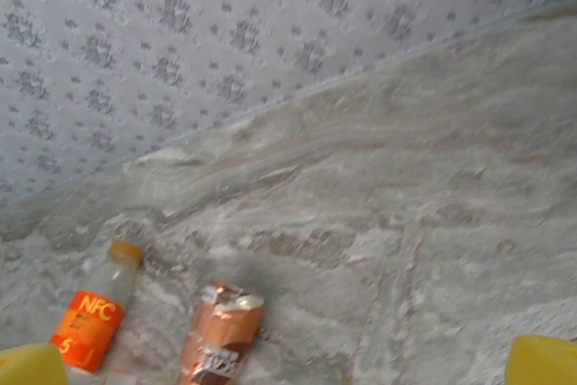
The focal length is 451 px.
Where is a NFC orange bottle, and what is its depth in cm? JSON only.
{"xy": [90, 323], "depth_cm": 48.2}
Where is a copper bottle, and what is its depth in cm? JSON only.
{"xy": [213, 359], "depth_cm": 39.4}
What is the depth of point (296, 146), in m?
0.554
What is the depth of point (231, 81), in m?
0.604
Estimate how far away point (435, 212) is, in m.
0.430
